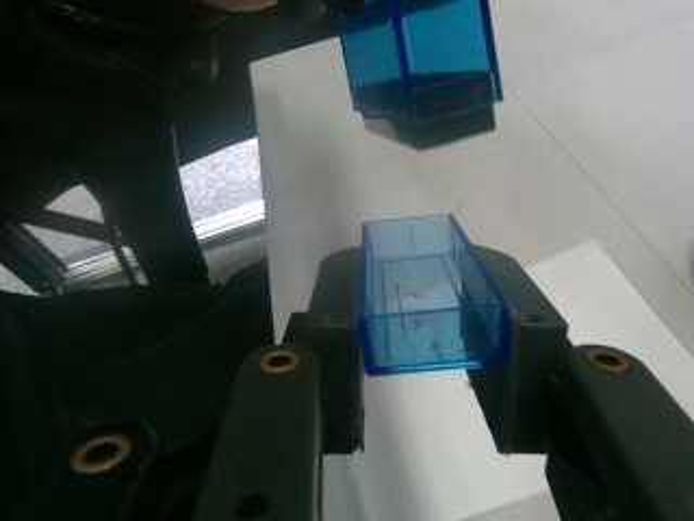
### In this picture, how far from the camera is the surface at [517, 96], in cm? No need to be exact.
The distance between the lens and the surface at [517, 96] is 34 centimeters.

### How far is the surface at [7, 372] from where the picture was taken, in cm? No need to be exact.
From the lens, the surface at [7, 372] is about 25 centimeters away.

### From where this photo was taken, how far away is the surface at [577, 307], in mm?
Measured from the camera, the surface at [577, 307] is 218 millimeters away.

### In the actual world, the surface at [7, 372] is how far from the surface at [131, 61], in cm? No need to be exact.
The distance of the surface at [7, 372] from the surface at [131, 61] is about 19 centimeters.

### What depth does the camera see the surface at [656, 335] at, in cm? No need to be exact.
From the lens, the surface at [656, 335] is about 20 centimeters away.

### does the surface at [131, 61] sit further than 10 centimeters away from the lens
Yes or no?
yes

